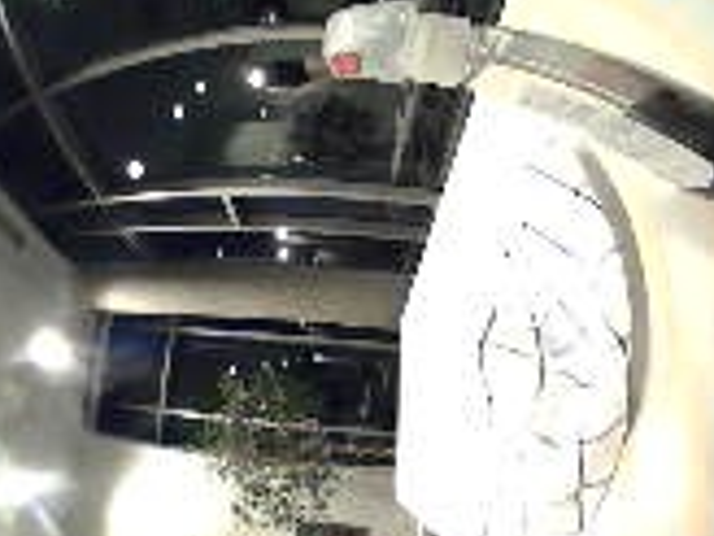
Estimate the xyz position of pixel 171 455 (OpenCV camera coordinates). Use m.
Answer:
(-2.040, 1.875, 2.942)

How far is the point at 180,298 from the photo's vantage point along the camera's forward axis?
3047mm

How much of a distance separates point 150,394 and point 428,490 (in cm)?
393.4

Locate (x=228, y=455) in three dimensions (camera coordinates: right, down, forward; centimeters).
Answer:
(-102.4, 138.2, 221.5)

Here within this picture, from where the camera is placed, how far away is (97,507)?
2.51m

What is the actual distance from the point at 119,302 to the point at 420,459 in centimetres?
346.6

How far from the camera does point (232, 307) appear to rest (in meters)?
3.07

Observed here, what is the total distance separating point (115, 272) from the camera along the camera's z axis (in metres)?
3.09

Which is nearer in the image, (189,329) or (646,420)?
(646,420)

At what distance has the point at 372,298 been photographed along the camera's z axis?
2.94m

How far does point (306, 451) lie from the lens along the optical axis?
90.56 inches

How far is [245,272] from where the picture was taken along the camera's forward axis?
3052 millimetres

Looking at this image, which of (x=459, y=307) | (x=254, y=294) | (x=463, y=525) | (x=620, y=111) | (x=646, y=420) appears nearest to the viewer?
(x=620, y=111)

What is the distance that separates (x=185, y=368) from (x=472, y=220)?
391.7cm

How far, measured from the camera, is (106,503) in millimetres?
2553

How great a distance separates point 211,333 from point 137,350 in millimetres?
1080

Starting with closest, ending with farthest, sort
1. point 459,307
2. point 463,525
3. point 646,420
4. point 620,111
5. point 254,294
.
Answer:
point 620,111 < point 646,420 < point 463,525 < point 459,307 < point 254,294

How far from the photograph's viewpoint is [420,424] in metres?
0.95

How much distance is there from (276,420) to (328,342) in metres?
1.35

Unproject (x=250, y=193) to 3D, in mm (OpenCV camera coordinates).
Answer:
(-799, -576, 2526)

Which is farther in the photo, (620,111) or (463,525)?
(463,525)

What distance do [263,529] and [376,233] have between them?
2977mm

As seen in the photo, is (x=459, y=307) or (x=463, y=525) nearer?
(x=463, y=525)
